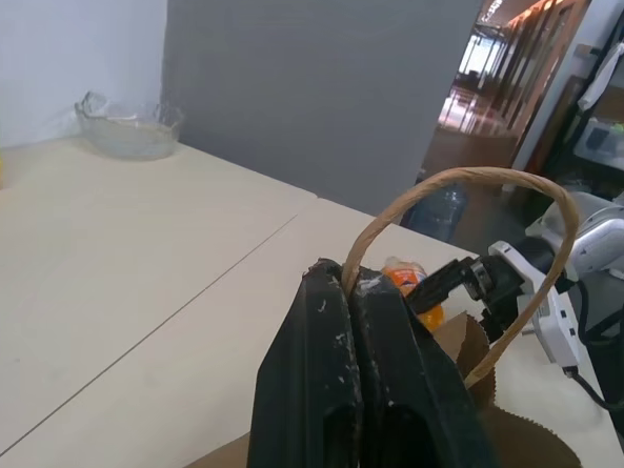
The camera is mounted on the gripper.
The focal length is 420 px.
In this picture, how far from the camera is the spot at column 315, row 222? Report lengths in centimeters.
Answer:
Looks like 59.3 cm.
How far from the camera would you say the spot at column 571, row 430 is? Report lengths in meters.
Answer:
0.344 m.
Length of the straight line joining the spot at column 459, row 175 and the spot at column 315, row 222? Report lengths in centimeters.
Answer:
roughly 50.4 cm
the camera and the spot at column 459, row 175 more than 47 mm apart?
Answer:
Yes
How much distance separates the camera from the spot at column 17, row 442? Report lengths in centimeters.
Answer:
Estimated at 23.4 cm.
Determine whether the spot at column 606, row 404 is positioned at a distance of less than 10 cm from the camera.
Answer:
No
